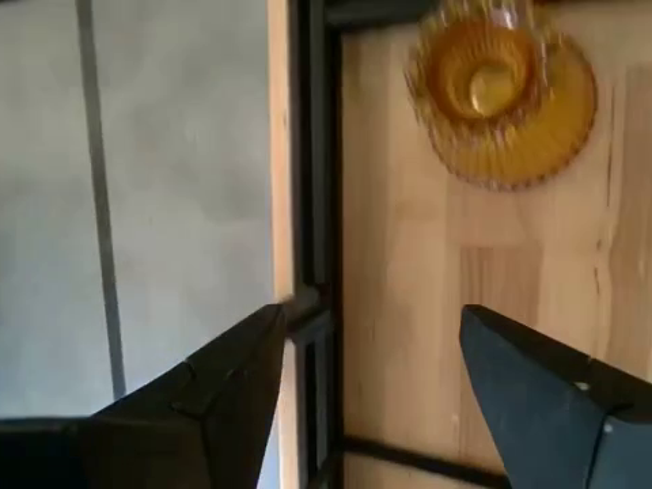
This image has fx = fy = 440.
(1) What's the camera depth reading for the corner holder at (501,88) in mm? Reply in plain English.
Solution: The camera is 120mm from the corner holder at (501,88).
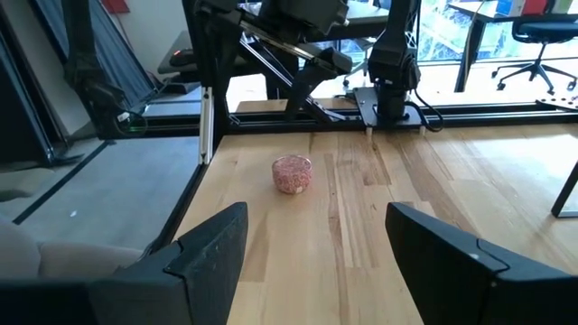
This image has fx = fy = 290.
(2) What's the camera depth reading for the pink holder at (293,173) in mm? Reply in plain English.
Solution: The camera is 441mm from the pink holder at (293,173).
